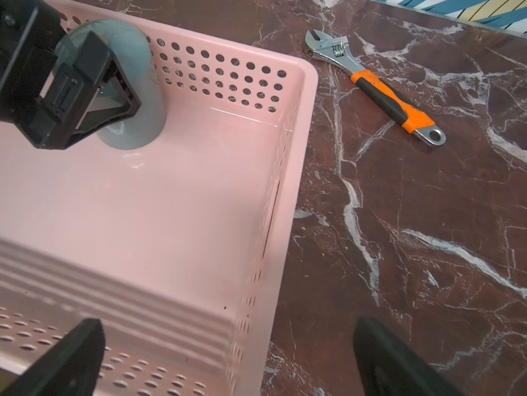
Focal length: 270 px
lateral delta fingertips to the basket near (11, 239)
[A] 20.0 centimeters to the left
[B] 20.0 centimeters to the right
A
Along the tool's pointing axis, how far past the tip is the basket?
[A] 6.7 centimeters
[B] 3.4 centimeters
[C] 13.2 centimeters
C
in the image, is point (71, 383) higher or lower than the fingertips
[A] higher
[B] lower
B
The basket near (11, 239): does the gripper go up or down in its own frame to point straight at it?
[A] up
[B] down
B
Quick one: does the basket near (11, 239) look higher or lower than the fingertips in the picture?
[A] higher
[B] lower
A
